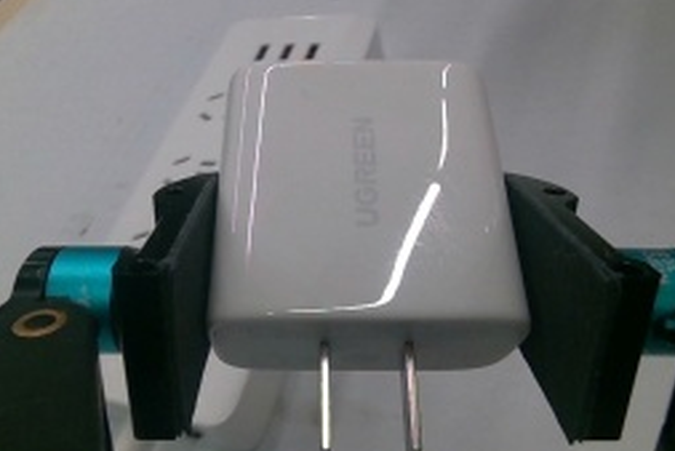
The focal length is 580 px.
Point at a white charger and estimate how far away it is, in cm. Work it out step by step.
Location: (366, 278)
Opposite edges: (214, 258), (516, 258)
Size in pixels = 516 − 214 = 302 px
Physical size ≈ 4.6 cm
Depth = focal length × physical size ÷ size in pixels = 580 × 4.6 ÷ 302 = 8.8 cm
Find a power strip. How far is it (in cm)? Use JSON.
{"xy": [329, 38], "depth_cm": 29.6}
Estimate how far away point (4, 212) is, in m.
0.325
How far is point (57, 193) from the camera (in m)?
0.324
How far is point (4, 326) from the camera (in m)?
0.068
